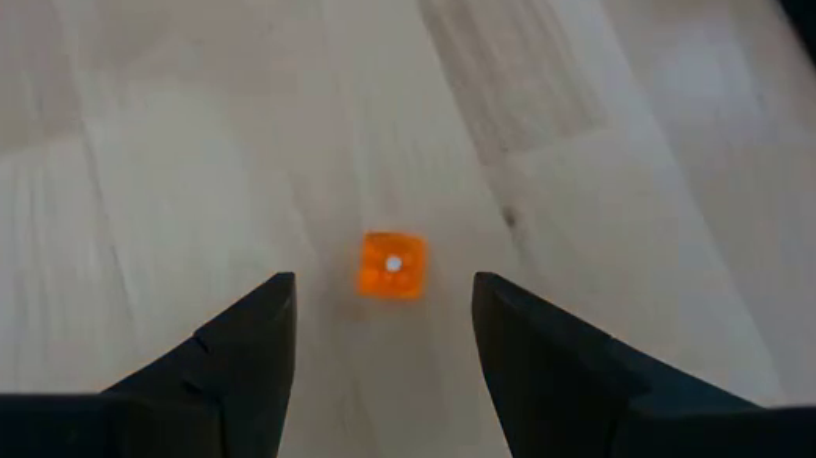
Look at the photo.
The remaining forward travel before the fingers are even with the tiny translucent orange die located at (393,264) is 0.026 m.
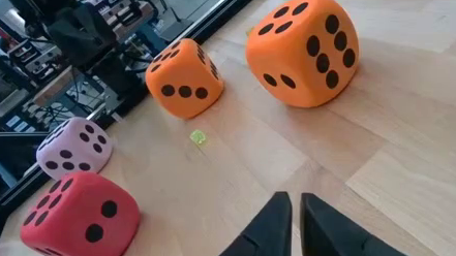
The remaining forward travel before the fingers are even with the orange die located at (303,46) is 0.200 m.
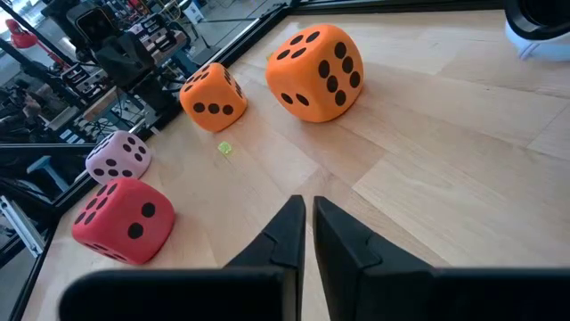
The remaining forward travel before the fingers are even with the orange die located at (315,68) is 0.199 m.
